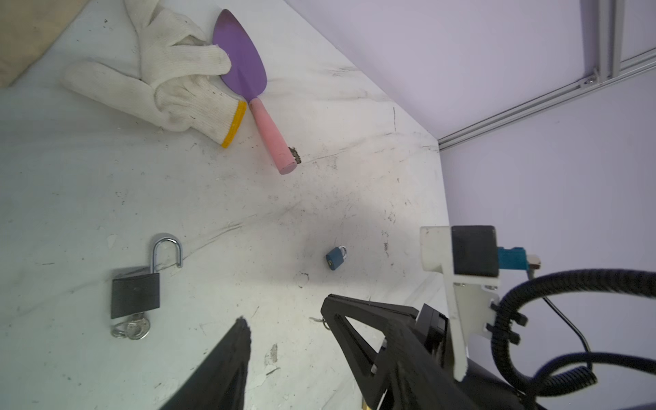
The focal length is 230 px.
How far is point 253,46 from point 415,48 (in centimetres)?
37.7

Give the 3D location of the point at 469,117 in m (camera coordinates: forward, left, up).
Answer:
(0.720, -0.462, 0.248)

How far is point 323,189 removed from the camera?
378 mm

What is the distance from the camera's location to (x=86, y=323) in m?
0.177

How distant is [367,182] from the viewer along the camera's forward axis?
465mm

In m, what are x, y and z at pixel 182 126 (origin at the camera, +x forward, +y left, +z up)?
(0.247, 0.149, 0.076)

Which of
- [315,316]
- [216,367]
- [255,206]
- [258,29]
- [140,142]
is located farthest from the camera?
[258,29]

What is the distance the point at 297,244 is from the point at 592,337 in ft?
2.263

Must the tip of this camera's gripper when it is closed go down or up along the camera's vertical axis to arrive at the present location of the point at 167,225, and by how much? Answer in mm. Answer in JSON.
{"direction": "up", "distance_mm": 29}

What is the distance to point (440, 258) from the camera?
0.518 feet

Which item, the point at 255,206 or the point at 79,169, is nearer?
the point at 79,169

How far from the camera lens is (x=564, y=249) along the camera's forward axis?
1.838 feet

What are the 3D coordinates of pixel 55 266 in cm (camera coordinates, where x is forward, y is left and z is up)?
(17.3, 20.0, -4.6)

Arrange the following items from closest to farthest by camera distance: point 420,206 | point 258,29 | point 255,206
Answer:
point 255,206
point 258,29
point 420,206

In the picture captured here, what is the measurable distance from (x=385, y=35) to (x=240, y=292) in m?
0.536

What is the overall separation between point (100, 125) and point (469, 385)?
34.7 cm

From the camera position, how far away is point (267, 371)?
258 mm

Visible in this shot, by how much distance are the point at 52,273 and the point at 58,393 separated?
7.8 cm

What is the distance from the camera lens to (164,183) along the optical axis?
0.758 feet

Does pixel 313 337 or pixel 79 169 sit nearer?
pixel 79 169

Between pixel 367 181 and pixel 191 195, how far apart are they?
0.320 metres

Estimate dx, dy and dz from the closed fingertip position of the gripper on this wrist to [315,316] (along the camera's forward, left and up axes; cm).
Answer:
(22.2, 0.8, -9.6)

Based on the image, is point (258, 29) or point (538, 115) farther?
point (538, 115)

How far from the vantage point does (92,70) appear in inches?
7.94

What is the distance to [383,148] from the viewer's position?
536 mm

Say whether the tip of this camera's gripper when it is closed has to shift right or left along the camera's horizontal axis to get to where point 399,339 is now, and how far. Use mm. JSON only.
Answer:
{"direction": "right", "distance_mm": 29}

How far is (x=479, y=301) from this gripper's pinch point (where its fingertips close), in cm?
12.2
